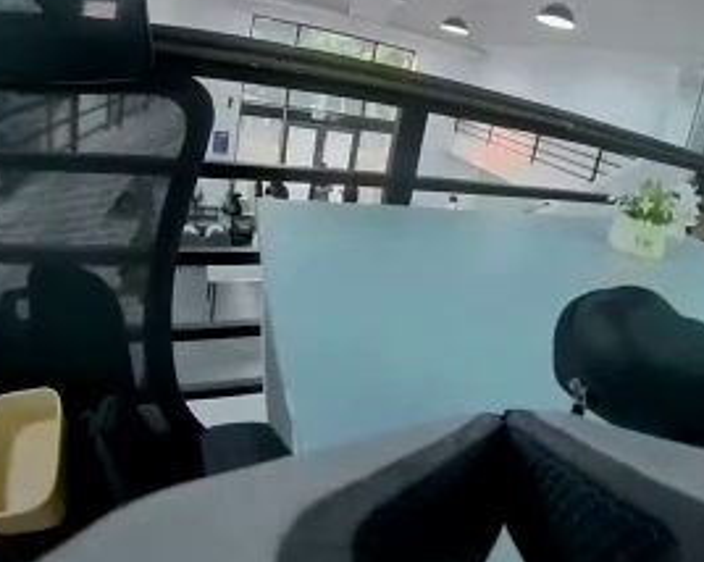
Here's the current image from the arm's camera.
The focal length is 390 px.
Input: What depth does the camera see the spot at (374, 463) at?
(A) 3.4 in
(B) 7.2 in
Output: (A)
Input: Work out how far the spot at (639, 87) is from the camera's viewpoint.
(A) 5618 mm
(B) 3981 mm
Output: (B)
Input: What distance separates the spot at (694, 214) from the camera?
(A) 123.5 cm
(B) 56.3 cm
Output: (B)
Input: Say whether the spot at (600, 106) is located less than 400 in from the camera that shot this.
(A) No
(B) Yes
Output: (B)
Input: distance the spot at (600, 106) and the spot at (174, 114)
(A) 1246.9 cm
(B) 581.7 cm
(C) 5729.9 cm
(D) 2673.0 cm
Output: (B)
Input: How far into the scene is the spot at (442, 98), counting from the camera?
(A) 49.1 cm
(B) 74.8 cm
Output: (B)
